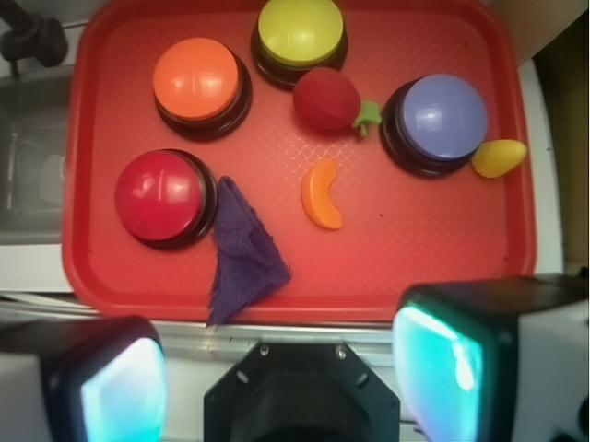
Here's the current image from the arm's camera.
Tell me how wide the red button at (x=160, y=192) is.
7.0 centimetres

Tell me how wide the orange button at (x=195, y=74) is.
6.9 centimetres

